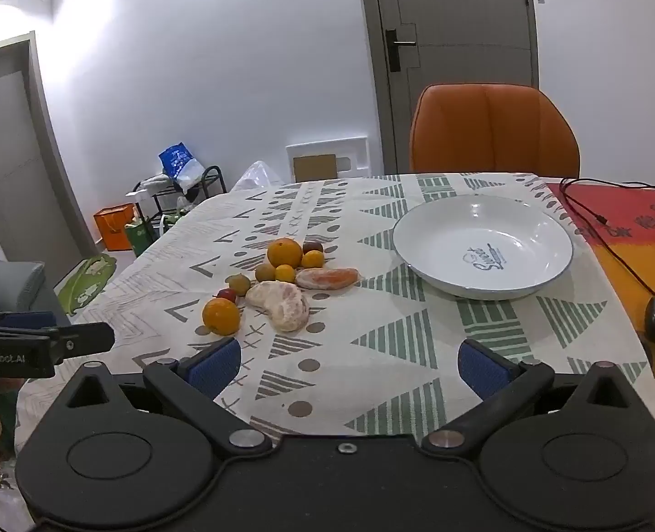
Prompt: How far is the peeled orange segment at pixel <327, 278> from where the picture was taken, in cm? A rough figure will do. Leave out the unit.
Response: 37

Prompt: which is deeper the white bowl at pixel <482, 246> or the spot at pixel <411, 83>
Response: spot at pixel <411, 83>

Prompt: What distance separates the orange chair at pixel <493, 129> from the camera, in cm? A rough figure will do. Leave out the unit.
Response: 79

Prompt: So how far away from us is the spot at pixel <190, 193> in this picture, in cm? A rough figure will do. Leave out the unit.
Response: 198

Prompt: Please determine how far apart the white bowl at pixel <482, 246> and the peeled orange segment at pixel <327, 278> are. Use cm. A rough figure will do. Leave out the unit.
Response: 19

Prompt: Give me the range from the camera to the spot at pixel <495, 130>. Use cm. A rough figure will do. Leave out the unit.
Response: 78

Prompt: distance from the spot at pixel <250, 386> to the orange chair at pixel <493, 129>, in cm? A rough figure will do. Leave out the unit.
Response: 86

